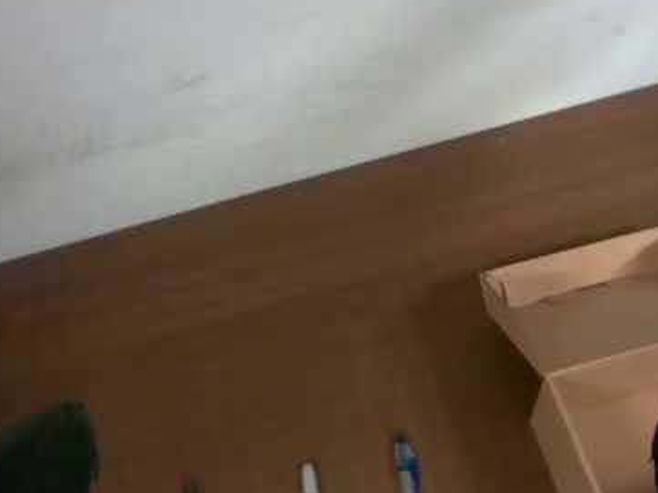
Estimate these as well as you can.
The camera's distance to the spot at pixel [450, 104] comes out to 64.2 cm.
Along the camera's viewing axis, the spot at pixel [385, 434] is 51.3 cm out.
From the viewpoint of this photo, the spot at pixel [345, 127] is 64.0 cm away.
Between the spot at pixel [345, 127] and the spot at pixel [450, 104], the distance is 12.1 cm.
